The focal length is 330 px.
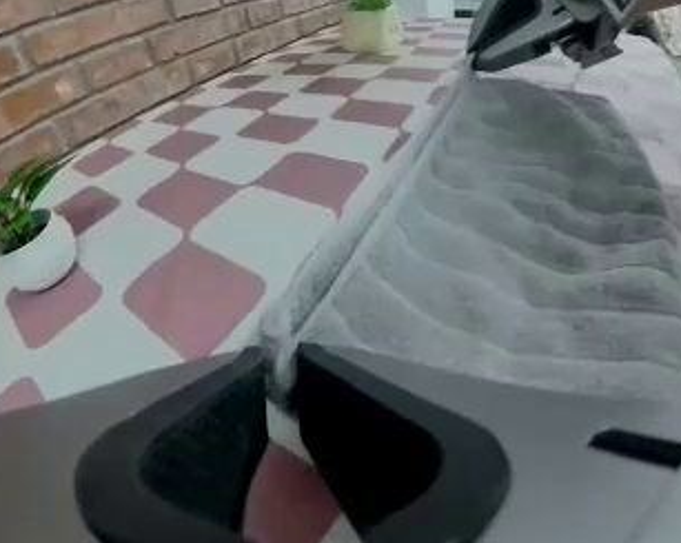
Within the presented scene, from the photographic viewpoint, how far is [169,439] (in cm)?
6.4

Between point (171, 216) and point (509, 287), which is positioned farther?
point (171, 216)

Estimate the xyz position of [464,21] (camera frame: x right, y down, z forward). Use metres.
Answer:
(0.342, -0.596, 0.675)

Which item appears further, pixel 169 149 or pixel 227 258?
pixel 169 149

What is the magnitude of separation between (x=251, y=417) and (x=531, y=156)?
0.856 feet

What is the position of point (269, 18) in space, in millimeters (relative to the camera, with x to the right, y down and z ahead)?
(-137, -536, 566)

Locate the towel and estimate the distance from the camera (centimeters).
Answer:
(535, 227), 19.9 centimeters

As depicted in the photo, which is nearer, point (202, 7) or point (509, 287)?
point (509, 287)

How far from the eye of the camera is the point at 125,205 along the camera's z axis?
257 millimetres

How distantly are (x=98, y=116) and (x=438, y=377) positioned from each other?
1.678 ft

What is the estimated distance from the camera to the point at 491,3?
0.872ft

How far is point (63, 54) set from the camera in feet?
0.897

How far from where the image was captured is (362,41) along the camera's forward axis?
19.90 inches

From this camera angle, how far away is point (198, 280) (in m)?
0.199

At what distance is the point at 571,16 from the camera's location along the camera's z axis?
0.705 feet

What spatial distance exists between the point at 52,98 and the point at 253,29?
0.431m

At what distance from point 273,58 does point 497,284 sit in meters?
0.609

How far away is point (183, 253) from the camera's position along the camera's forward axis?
0.215m
